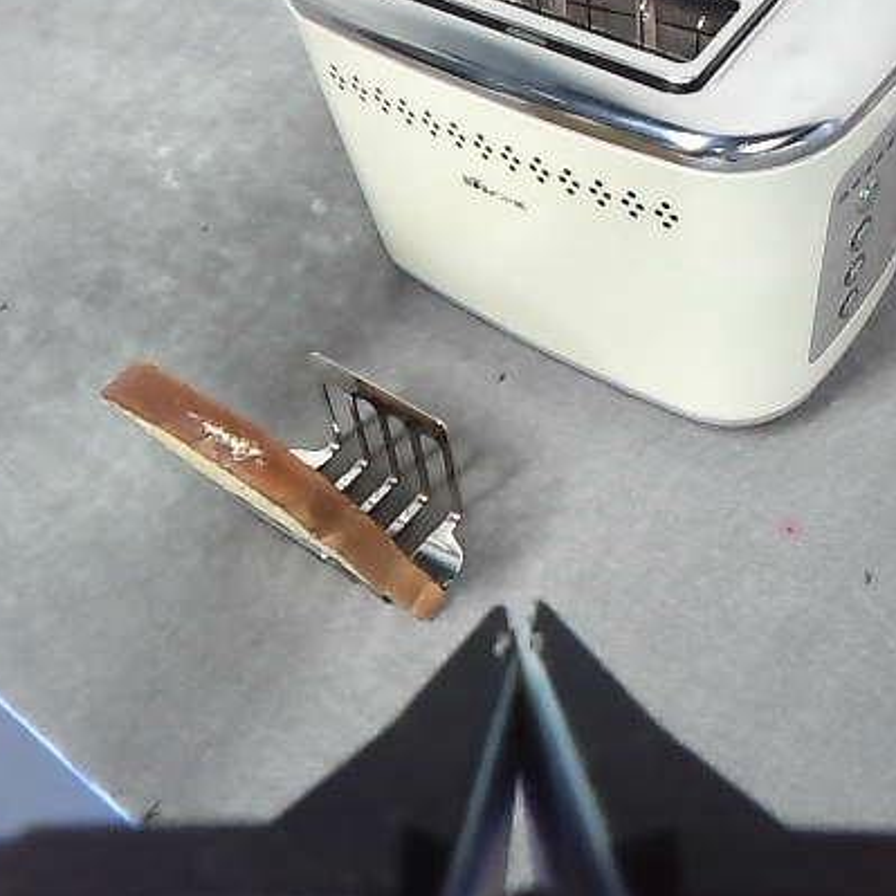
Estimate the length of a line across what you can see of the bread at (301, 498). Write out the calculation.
Actual size ≈ 16.0 cm
Endpoints: (122, 375), (444, 596)
Size in the image = √((444 − 122)² + (596 − 375)²) = 391 px
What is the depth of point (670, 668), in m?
0.417
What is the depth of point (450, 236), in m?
0.462
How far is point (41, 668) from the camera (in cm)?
46.0
